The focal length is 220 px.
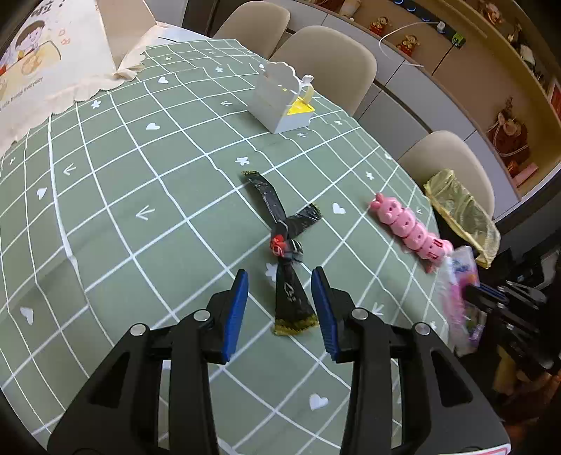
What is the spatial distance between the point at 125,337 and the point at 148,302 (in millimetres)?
64

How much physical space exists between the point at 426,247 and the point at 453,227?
0.515 feet

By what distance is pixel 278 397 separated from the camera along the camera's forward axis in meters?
0.112

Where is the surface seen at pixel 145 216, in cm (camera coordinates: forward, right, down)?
(13.9, -9.9, -0.5)

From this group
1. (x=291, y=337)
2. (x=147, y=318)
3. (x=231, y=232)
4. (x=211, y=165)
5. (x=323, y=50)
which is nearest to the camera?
(x=147, y=318)

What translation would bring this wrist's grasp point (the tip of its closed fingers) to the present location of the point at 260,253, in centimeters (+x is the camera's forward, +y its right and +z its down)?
(3.0, -1.3, -1.1)

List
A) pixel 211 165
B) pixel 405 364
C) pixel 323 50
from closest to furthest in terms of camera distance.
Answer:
pixel 405 364 → pixel 211 165 → pixel 323 50

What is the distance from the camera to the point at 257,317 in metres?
0.137

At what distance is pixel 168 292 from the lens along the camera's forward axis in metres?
0.122

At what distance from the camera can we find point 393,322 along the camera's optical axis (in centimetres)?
17.4

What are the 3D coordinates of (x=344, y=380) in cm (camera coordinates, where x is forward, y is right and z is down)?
(13.1, 5.3, 12.6)

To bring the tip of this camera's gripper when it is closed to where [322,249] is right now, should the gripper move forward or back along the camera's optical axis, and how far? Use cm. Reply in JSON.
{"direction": "forward", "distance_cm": 5.3}

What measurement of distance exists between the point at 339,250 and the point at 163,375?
0.572ft

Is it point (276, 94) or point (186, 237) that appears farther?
point (276, 94)

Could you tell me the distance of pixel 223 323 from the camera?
0.075m

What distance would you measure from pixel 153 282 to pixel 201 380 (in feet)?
0.316

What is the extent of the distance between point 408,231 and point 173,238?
238 mm

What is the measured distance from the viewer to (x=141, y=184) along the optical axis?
0.485 ft

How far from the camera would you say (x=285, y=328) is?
135 mm

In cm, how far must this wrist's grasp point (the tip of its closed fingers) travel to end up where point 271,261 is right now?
3.1

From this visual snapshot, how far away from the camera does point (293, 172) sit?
214 millimetres

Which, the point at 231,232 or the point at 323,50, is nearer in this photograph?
the point at 231,232

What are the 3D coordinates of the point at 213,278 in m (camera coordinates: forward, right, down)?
(0.139, -0.044, 0.038)

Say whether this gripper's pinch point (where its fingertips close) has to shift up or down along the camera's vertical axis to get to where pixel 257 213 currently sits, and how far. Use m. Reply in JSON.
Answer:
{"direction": "up", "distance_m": 0.043}

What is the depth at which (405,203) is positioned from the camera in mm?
277

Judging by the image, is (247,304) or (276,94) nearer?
(247,304)

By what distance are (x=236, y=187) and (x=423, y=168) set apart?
44.0cm
